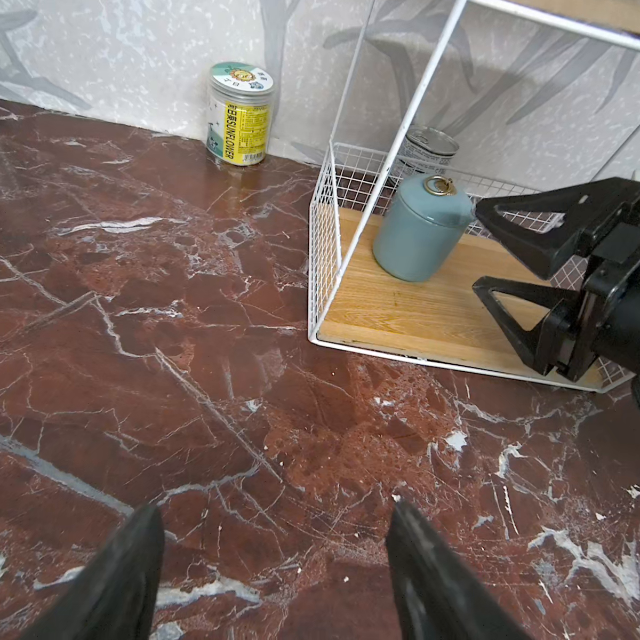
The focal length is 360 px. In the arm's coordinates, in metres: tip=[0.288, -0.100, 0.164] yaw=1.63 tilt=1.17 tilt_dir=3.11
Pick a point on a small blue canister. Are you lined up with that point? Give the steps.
Small blue canister: pixel (428, 218)
Going straight down, the gripper lands at: (221, 584)
Gap right in the picture ≈ 0.156 m
Gap up in the picture ≈ 0.249 m
Picture right, in the arm's axes = (cos(yaw), sin(yaw)) = (cos(1.63), sin(1.63)) = (-0.059, 0.998)
Picture up, in the arm's axes = (-sin(yaw), cos(yaw)) = (-0.998, -0.059)
Move = gap right * picture right + gap up * picture up = 0.156 * (-0.059, 0.998) + 0.249 * (-0.998, -0.059) = (-0.258, 0.141) m
Target = tip + move = (0.288, -0.100) + (-0.258, 0.141) = (0.030, 0.041) m
Distance to move = sqrt((-0.258)^2 + 0.141^2) = 0.294 m
Lined up (within 0.02 m)? 0.294 >= 0.02, so no
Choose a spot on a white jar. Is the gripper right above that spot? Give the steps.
White jar: pixel (242, 89)
Going straight down, the gripper lands at: (221, 584)
Gap right in the picture ≈ -0.023 m (measured parallel to the ground, though from here the point appears right of the landing spot)
Gap up in the picture ≈ 0.430 m
Picture right, in the arm's axes = (cos(yaw), sin(yaw)) = (cos(1.63), sin(1.63)) = (-0.059, 0.998)
Picture up, in the arm's axes = (-sin(yaw), cos(yaw)) = (-0.998, -0.059)
Move = gap right * picture right + gap up * picture up = -0.023 * (-0.059, 0.998) + 0.430 * (-0.998, -0.059) = (-0.428, -0.048) m
Target = tip + move = (0.288, -0.100) + (-0.428, -0.048) = (-0.140, -0.148) m
Distance to move = sqrt((-0.428)^2 + (-0.048)^2) = 0.431 m
Lined up (within 0.02 m)? 0.431 >= 0.02, so no
